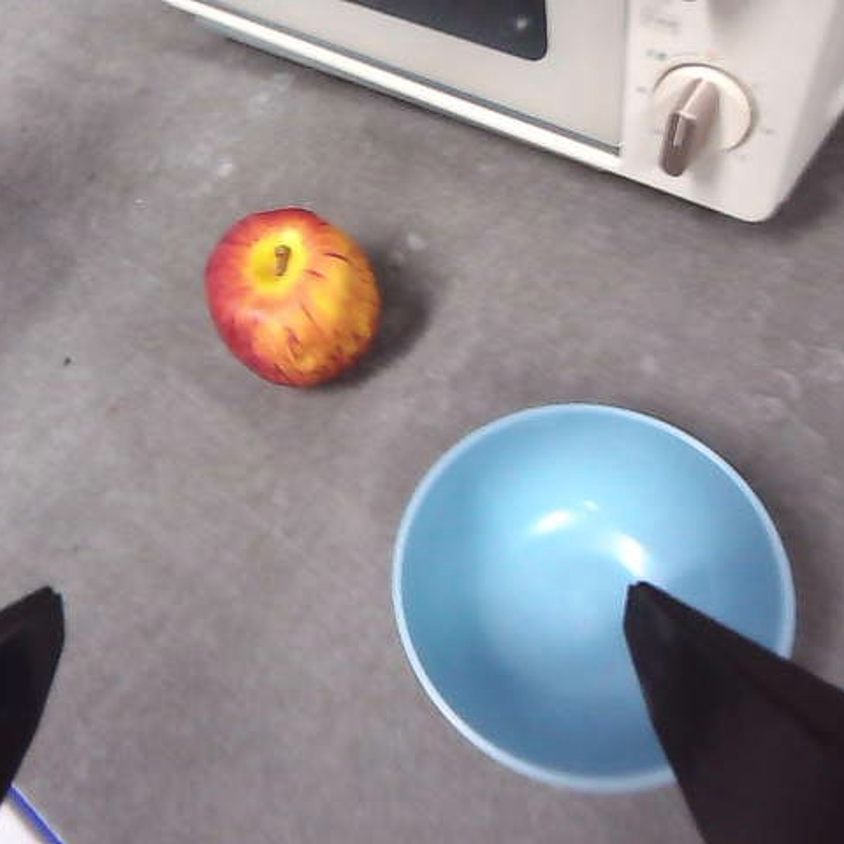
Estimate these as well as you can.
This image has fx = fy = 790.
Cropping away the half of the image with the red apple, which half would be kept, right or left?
right
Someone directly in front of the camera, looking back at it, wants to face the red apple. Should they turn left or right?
right
